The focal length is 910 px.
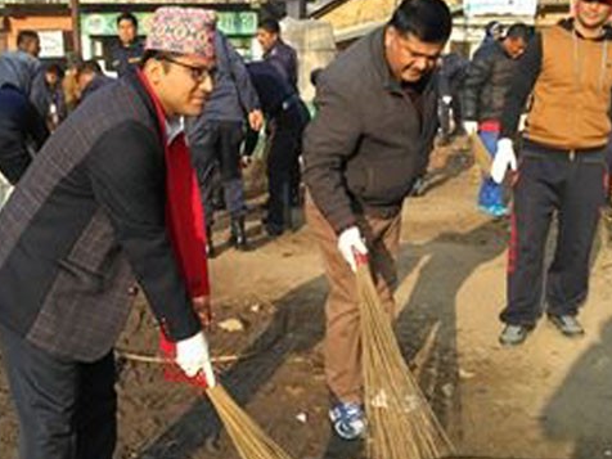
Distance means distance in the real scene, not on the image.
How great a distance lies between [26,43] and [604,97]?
534 cm

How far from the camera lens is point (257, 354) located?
4.74 meters

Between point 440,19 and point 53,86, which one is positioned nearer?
point 440,19

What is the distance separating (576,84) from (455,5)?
2164cm

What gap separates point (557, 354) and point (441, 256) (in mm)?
2269

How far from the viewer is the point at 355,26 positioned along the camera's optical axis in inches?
1161

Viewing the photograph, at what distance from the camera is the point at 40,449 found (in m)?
2.48

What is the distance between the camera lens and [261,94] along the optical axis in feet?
24.1

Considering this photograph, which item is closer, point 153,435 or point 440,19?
point 440,19

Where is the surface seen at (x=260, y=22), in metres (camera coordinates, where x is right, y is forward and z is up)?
(-0.42, 8.29, 1.89)

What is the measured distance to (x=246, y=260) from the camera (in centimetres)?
672

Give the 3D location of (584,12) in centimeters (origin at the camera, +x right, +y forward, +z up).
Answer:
(131, 443, 103)

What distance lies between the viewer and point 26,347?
7.99 feet

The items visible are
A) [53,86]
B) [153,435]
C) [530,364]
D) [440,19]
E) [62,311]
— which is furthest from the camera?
[53,86]

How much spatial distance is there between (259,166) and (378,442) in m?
6.68

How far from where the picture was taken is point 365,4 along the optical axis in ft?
95.6

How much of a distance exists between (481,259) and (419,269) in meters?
0.56

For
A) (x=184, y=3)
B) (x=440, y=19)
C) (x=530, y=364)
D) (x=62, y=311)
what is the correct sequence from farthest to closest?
(x=184, y=3) > (x=530, y=364) > (x=440, y=19) > (x=62, y=311)

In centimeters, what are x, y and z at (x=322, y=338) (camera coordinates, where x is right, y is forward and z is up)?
(9, 500, -60)

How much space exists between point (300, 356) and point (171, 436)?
116 cm

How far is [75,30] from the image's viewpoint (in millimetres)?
18815

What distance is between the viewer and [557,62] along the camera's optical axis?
15.0 ft

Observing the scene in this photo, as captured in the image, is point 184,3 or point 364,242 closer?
point 364,242
